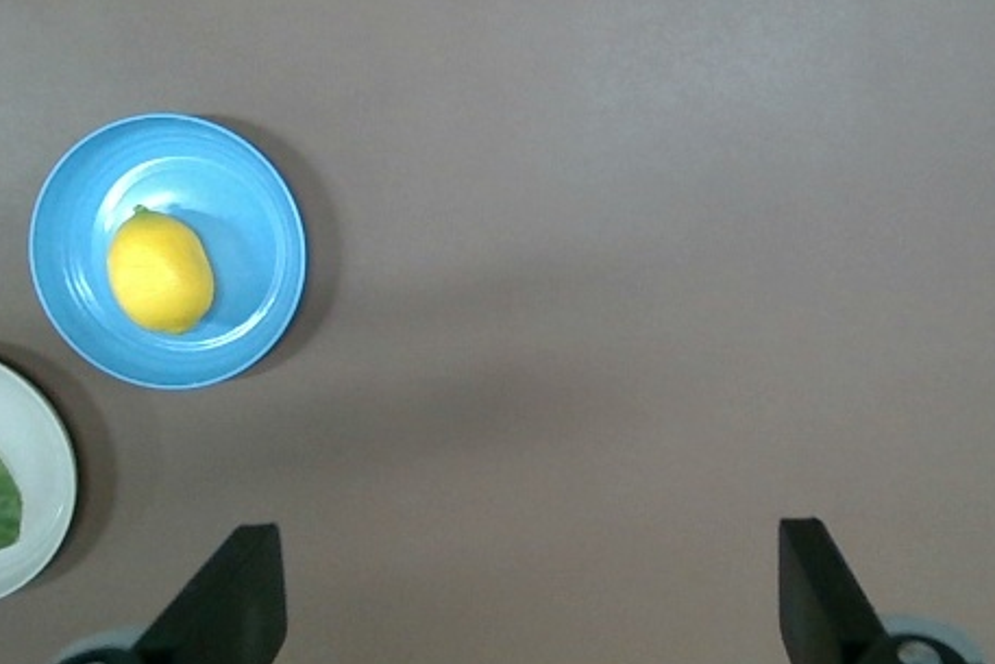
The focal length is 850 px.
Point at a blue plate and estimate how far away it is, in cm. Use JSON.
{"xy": [179, 166], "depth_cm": 60.8}
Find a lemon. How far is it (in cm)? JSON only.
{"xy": [160, 266], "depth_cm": 56.2}
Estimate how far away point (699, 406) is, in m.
0.631
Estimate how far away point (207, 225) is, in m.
0.613
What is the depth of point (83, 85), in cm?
61.2
